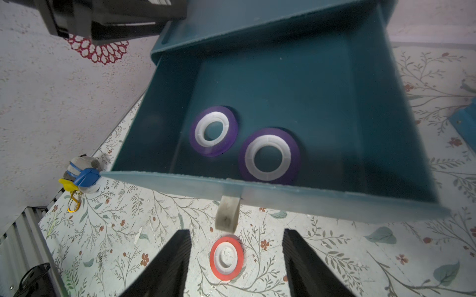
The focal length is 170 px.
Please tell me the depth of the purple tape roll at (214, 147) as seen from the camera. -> The estimated depth of the purple tape roll at (214, 147) from the camera is 163 mm.
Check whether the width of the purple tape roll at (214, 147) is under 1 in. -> no
